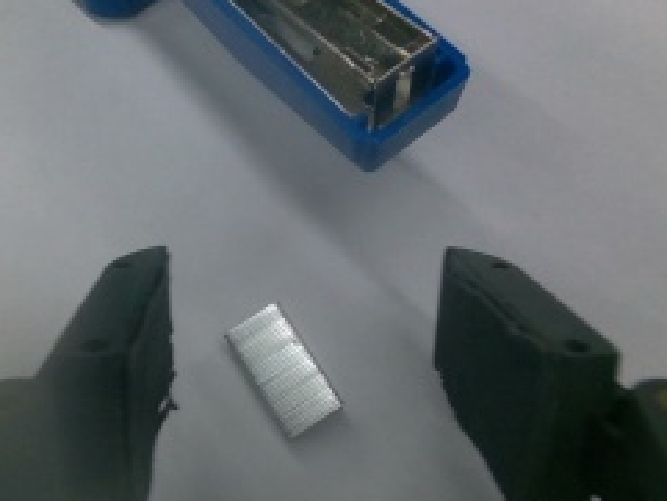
Q1. Checking: how far is the spot at (222, 477) from my camera right now?
A1. I'd say 11.6 cm.

Q2. Looking at this photo, is the spot at (649, 76) farther from the camera than the spot at (424, 485)? Yes or no?
A2. yes

Q3. Give me the range from the camera to the spot at (26, 156).
A3. Close to 13.8 cm.

Q4. What depth would a depth sensor at the camera report for the spot at (228, 411)?
A4. The depth is 12.1 cm.

